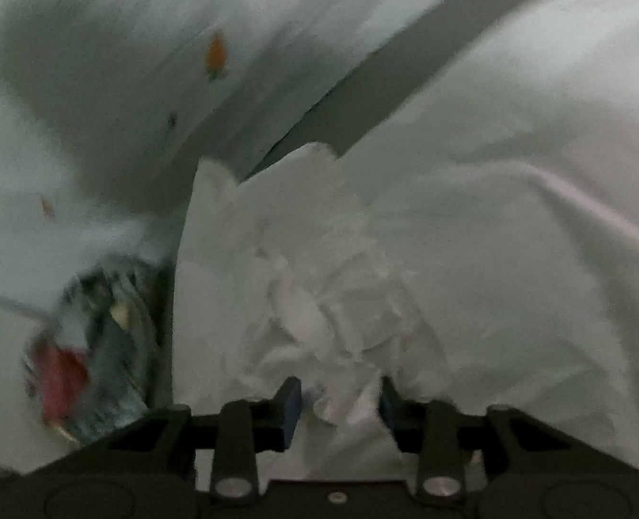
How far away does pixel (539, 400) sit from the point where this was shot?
around 0.106 meters

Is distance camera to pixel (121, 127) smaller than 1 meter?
yes

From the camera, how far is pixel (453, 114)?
around 0.211 meters

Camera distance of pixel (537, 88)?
around 0.162 meters

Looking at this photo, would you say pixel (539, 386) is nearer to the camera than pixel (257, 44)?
yes

